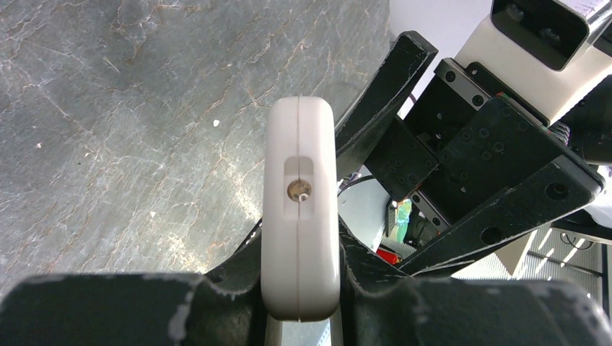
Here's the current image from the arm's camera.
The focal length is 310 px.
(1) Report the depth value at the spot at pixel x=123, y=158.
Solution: 22 centimetres
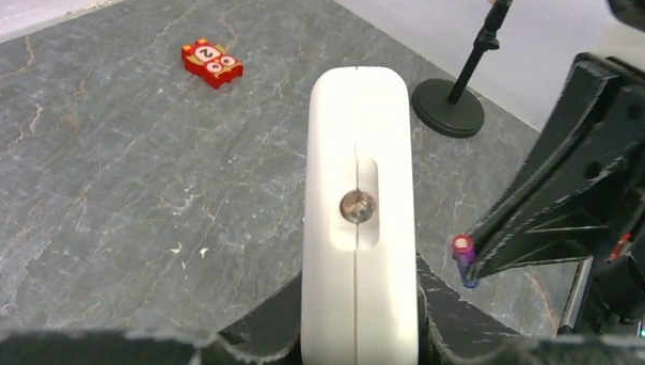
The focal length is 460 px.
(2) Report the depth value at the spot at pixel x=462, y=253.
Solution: 23 centimetres
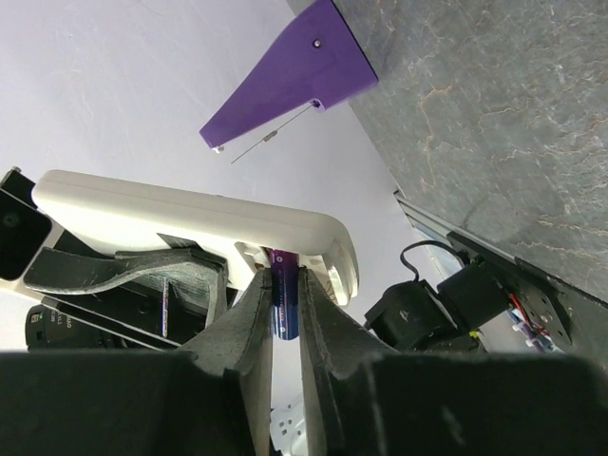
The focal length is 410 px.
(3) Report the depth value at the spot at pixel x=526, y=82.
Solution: 23 centimetres
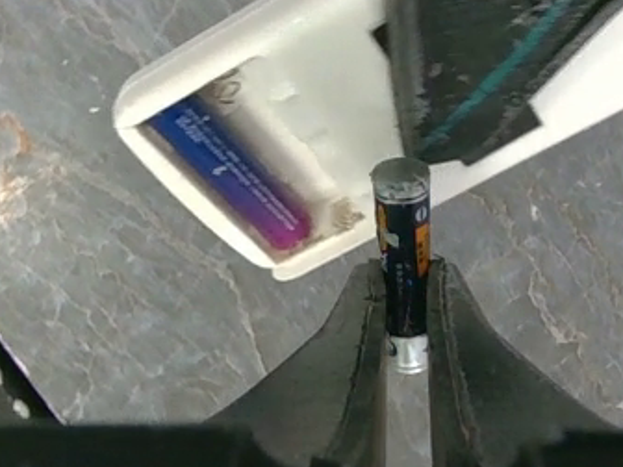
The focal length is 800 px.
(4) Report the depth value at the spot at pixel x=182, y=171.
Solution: 15 centimetres
